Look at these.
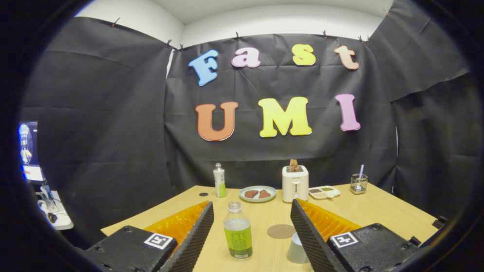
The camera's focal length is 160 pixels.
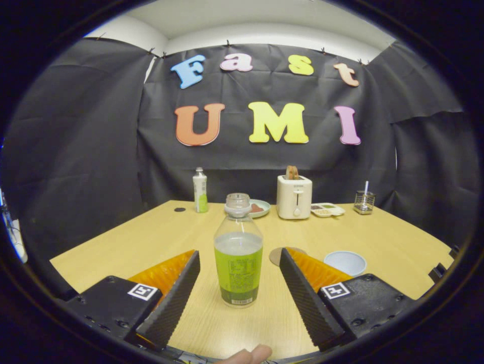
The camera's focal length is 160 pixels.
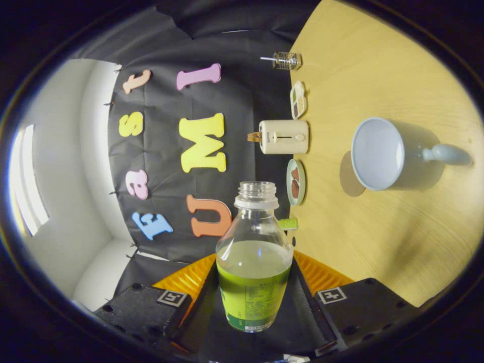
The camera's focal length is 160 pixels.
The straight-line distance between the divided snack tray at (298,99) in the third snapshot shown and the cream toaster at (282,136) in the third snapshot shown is 19.2 cm.
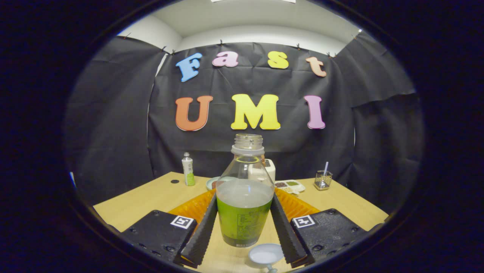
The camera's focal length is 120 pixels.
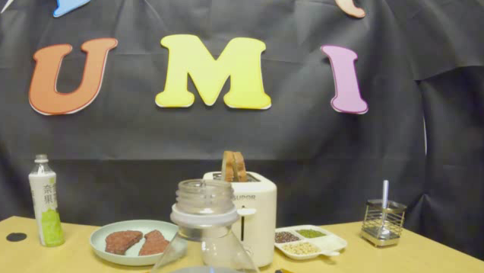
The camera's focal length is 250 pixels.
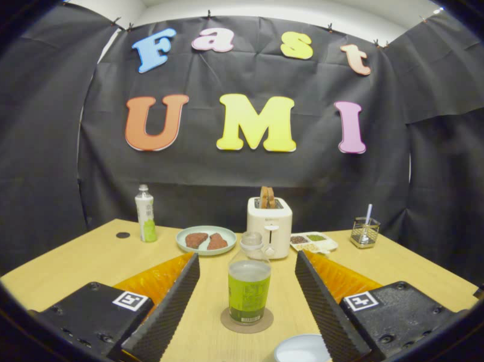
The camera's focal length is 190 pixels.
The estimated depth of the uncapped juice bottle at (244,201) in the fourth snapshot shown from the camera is 9.1 cm.
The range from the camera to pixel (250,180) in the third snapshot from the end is 10.1 cm.
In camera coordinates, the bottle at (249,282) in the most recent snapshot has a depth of 22.5 cm.
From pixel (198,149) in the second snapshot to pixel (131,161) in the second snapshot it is 43.9 cm.
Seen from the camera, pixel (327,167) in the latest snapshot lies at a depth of 83.2 cm.
